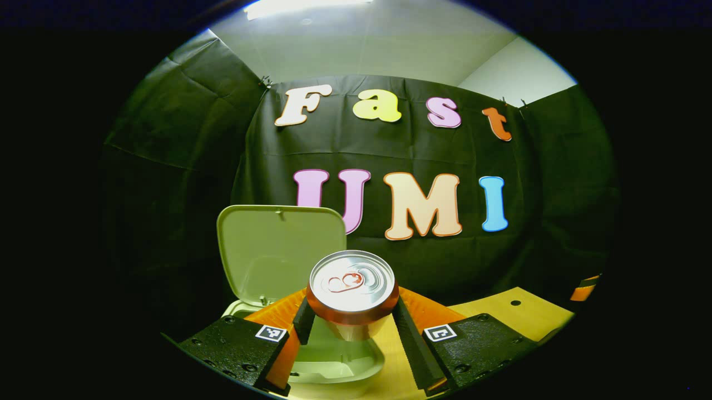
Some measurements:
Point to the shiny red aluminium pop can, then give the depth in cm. (352, 292), 9.8cm
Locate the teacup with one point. I can't spot any teacup.
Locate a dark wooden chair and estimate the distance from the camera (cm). This image doesn't seem to have a dark wooden chair in it.
